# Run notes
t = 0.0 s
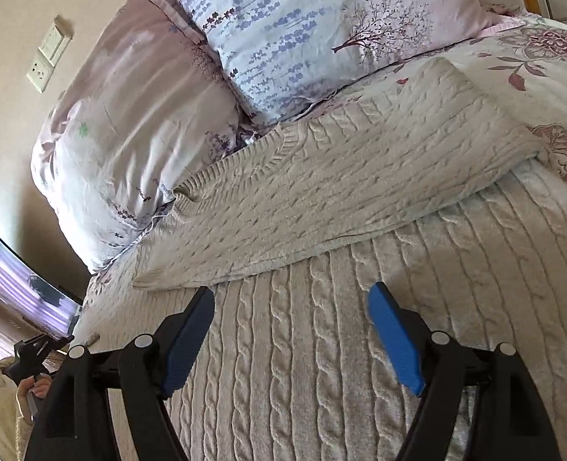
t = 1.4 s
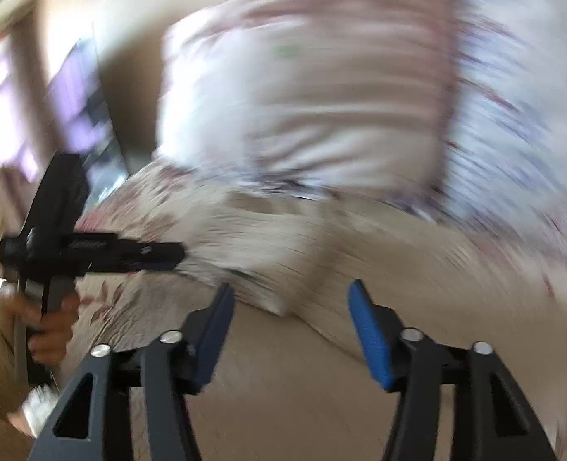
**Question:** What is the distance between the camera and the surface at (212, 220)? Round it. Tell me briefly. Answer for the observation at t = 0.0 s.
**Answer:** Looks like 28 centimeters.

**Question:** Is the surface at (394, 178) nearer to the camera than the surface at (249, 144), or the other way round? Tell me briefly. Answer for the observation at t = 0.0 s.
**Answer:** Should be the surface at (394, 178).

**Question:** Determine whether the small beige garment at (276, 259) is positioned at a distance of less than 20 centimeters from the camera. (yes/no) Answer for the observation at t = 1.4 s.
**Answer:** no

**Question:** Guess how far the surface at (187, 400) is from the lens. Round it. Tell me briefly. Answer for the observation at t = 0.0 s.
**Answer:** Maybe 14 centimeters.

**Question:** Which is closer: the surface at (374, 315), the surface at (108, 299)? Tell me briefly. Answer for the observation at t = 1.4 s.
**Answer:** The surface at (374, 315), by the look of it.

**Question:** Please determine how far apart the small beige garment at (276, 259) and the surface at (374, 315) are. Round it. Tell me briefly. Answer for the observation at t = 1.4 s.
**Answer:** Looks like 18 centimeters.

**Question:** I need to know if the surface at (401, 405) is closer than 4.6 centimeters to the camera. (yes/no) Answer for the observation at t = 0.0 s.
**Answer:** no

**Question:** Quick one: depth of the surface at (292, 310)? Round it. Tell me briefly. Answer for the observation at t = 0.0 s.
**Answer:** Around 14 centimeters.

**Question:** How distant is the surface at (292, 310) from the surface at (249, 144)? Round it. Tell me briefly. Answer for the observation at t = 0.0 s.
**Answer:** Best guess: 25 centimeters.

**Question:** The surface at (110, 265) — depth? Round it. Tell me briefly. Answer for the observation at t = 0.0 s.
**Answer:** About 51 centimeters.

